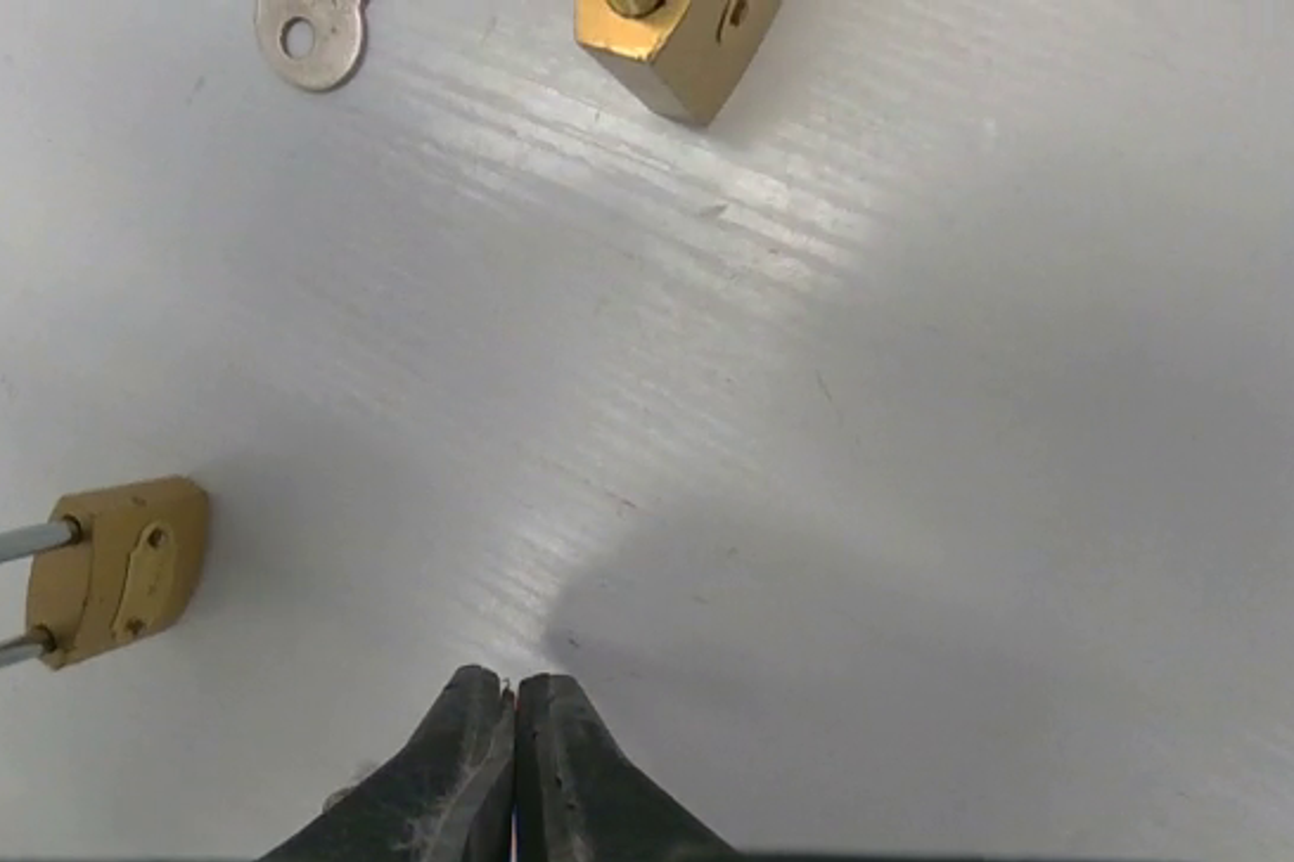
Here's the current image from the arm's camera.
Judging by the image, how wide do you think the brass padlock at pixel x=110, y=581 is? The estimated width of the brass padlock at pixel x=110, y=581 is 29 mm.
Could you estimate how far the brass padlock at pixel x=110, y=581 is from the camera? The brass padlock at pixel x=110, y=581 is at a depth of 159 mm.
